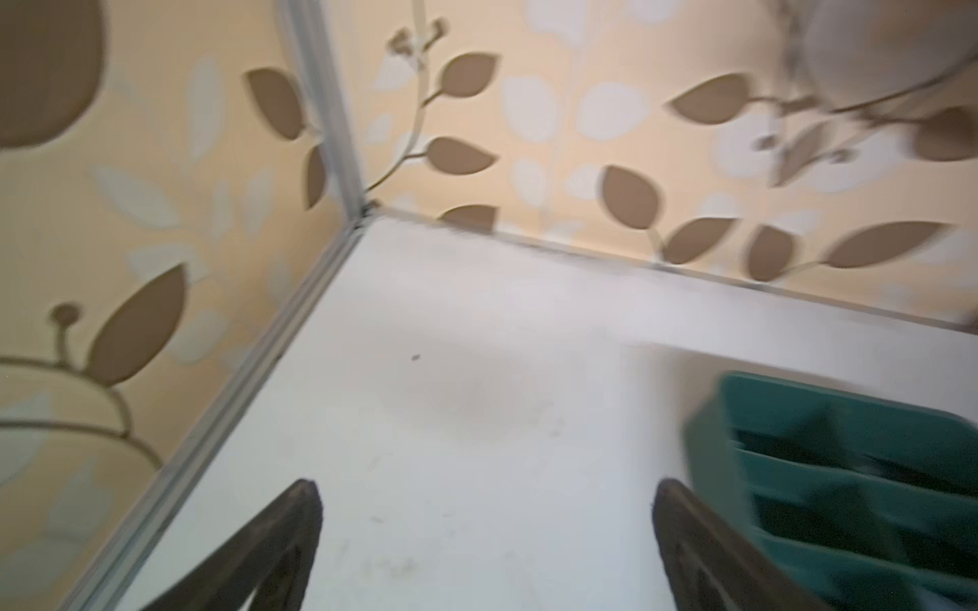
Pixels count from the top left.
Input: Where along the depth axis is the green divided tray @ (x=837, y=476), counting from the camera?
Output: The depth of the green divided tray is 29.7 cm.
Input: How far to the left or right of where the gripper is pointing is the green divided tray?
Output: The sideways correction needed to align the end effector with the green divided tray is 30.7 cm right.
